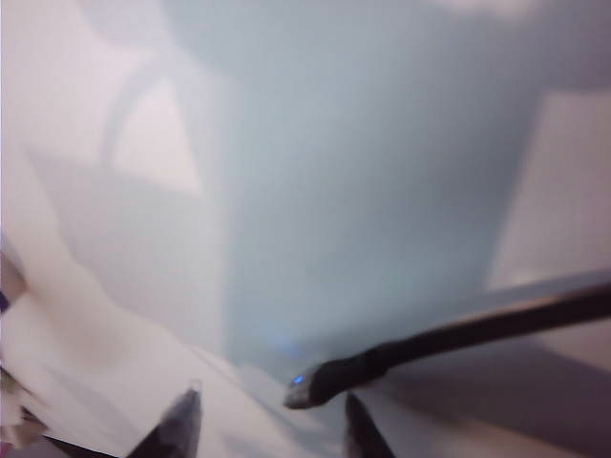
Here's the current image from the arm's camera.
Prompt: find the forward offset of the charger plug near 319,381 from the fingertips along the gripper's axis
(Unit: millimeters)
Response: 9 mm

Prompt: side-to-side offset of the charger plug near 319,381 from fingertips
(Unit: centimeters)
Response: right by 1.1 cm

